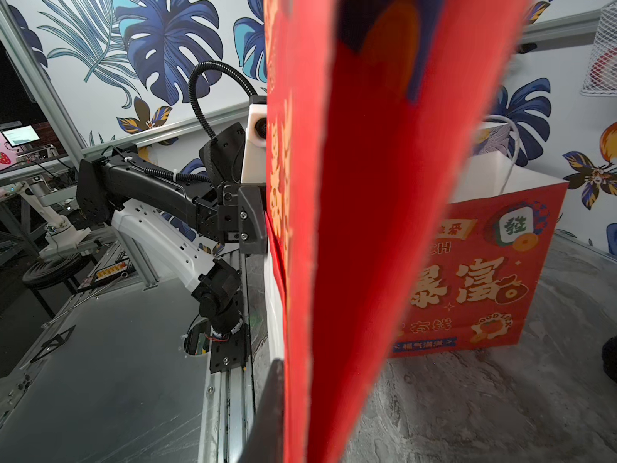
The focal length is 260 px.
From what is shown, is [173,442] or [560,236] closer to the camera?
[173,442]

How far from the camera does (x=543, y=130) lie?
63.8 cm

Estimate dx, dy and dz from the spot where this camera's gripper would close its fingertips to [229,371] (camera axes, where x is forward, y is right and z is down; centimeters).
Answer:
(40.4, -15.0, 20.5)

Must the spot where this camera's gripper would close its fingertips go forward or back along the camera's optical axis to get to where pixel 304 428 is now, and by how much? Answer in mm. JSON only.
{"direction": "back", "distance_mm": 32}

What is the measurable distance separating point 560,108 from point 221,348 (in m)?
0.860

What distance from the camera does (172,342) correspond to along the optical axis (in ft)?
1.870

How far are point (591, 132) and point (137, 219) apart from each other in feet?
2.933

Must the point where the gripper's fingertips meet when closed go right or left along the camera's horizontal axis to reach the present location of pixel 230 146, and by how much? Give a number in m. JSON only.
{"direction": "left", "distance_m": 0.097}

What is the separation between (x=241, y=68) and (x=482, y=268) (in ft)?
2.076

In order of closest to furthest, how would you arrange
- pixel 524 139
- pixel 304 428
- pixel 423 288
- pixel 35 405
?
pixel 304 428 < pixel 423 288 < pixel 35 405 < pixel 524 139

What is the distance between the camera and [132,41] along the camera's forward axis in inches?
21.22

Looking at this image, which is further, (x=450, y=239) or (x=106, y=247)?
(x=106, y=247)

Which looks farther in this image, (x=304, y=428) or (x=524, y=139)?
(x=524, y=139)

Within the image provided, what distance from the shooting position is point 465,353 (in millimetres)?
448

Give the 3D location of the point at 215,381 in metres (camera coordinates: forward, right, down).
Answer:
(0.477, -0.176, 0.261)

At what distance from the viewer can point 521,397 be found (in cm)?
38.7

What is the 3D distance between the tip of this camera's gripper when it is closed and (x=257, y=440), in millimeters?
36

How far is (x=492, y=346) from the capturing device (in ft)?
1.468

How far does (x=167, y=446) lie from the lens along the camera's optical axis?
0.399 metres

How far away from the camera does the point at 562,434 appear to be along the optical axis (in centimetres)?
34.9

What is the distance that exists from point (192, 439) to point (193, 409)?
45mm

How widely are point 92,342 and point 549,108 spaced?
1.186m

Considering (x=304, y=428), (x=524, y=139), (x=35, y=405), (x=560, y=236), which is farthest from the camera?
(x=524, y=139)

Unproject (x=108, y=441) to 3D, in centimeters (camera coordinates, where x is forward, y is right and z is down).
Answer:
(41.6, -33.7, 33.0)

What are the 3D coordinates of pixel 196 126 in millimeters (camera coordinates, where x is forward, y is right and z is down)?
(632, -287, -248)

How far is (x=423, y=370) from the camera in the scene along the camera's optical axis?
436 millimetres

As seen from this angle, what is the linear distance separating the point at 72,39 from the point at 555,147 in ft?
3.577
